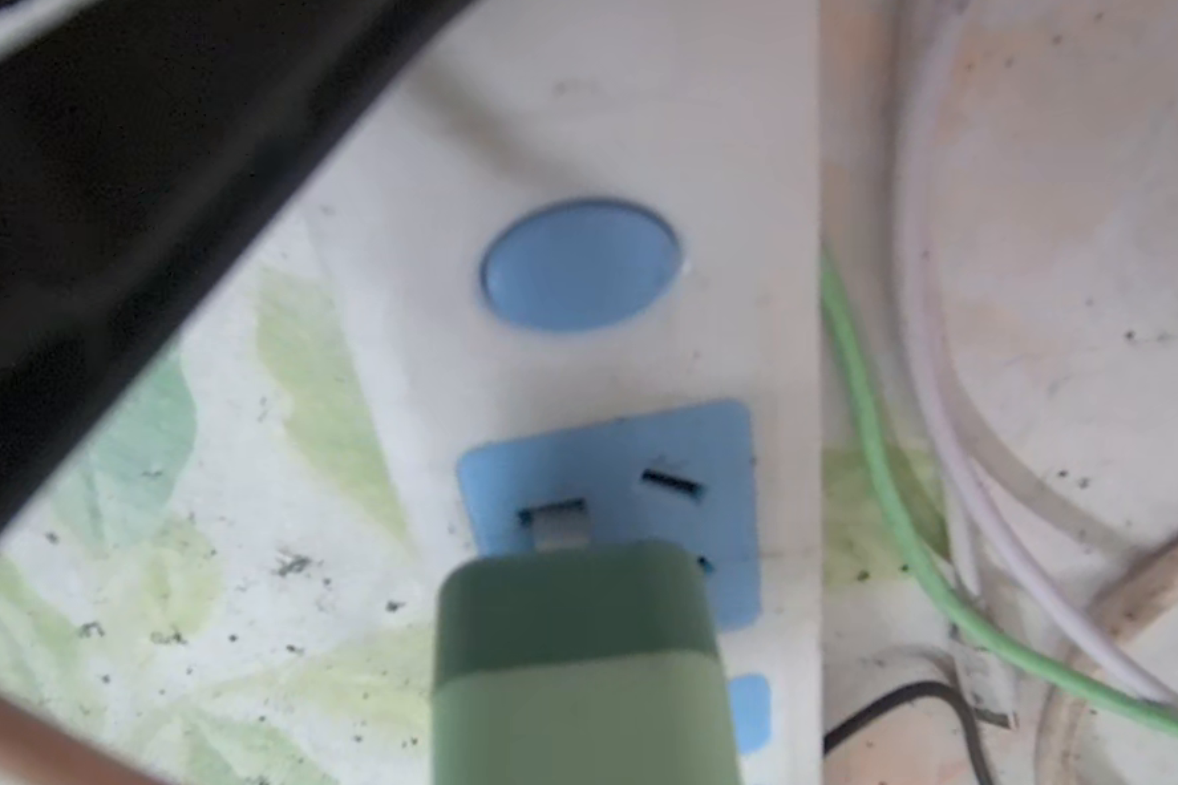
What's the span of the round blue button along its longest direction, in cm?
2.0 centimeters
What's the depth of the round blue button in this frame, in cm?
8.9 centimeters
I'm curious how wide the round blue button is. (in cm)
1.2 centimeters
